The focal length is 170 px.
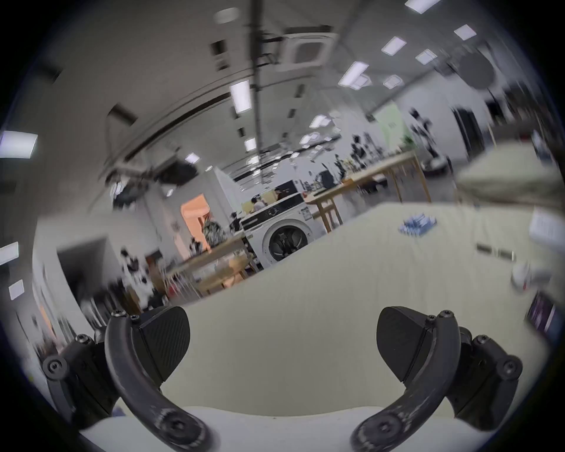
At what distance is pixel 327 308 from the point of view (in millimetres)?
410

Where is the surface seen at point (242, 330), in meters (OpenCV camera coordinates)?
(-0.131, 0.343, 0.475)

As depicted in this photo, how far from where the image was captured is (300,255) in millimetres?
859

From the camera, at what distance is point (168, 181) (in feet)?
15.862

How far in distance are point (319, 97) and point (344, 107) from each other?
129.5cm

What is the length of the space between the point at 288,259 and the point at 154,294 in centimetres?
367.8

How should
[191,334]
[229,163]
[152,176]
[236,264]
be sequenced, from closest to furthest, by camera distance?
[191,334] → [236,264] → [152,176] → [229,163]

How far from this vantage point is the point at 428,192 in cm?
169.5

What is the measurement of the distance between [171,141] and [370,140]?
26.917 feet

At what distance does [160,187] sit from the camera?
5522mm

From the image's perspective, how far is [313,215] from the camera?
1564 millimetres

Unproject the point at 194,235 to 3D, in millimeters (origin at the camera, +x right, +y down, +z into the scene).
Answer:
(-3561, 399, 6199)

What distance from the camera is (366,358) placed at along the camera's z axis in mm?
221

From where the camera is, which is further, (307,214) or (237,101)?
(237,101)

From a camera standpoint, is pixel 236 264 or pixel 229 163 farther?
pixel 229 163

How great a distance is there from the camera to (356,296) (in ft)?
1.307

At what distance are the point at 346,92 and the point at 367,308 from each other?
8020 mm

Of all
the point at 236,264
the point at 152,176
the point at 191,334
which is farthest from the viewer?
the point at 152,176

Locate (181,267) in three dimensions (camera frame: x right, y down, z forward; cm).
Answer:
(-102.1, 41.6, 147.0)

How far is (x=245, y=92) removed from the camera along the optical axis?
296.8cm

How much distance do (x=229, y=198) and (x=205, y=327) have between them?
21.209 ft

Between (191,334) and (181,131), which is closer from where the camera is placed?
(191,334)

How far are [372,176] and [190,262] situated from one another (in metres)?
1.983
